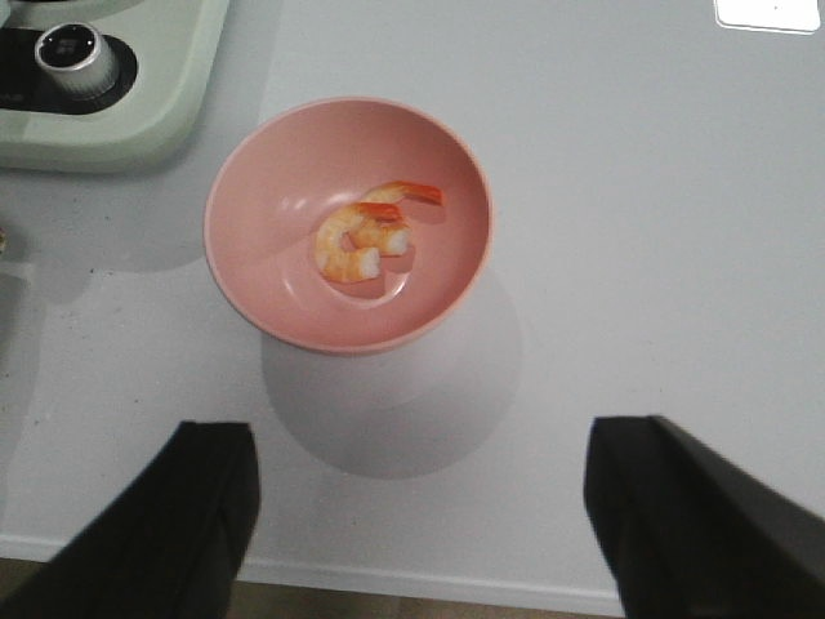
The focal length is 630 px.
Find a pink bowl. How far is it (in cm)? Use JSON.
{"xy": [311, 160], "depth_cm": 33.4}
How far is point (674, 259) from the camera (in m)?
0.348
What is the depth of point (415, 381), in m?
0.324
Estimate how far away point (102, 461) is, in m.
0.310
